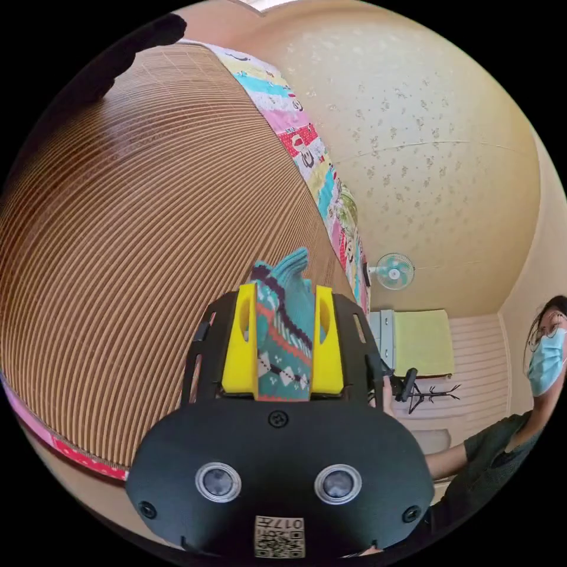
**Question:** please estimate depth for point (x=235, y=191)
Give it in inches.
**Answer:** 12.2

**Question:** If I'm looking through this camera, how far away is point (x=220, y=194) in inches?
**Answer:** 10.9

